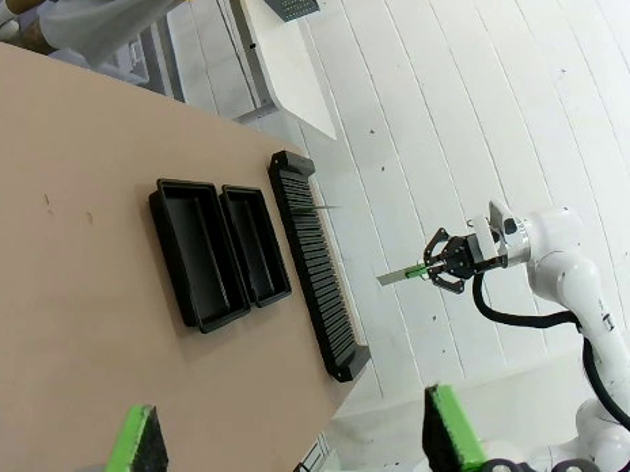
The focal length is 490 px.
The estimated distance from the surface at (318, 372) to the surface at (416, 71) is 5.2 ft.
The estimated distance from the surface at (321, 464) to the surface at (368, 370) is 3.6 ft.
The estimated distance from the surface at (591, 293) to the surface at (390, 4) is 5.8 ft.
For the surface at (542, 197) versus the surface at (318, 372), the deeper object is the surface at (542, 197).
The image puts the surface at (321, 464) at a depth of 3.5 ft.
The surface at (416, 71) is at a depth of 6.8 ft.
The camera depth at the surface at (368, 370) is 7.1 ft.
